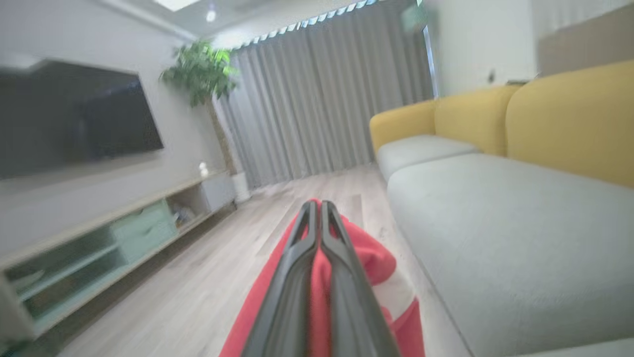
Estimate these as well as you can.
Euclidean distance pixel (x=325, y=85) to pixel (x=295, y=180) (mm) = 1410
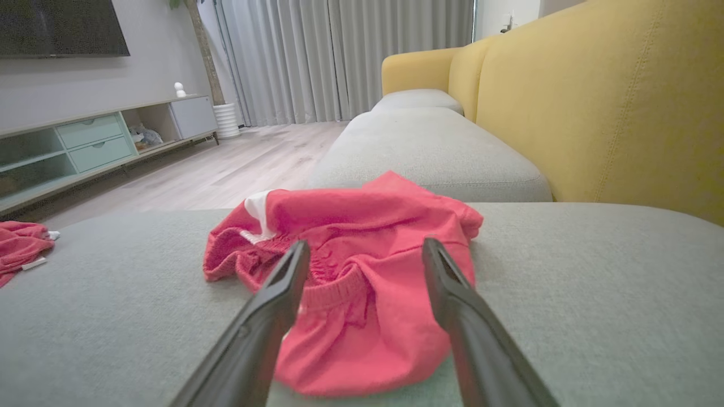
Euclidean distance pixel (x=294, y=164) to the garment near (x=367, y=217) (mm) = 1908
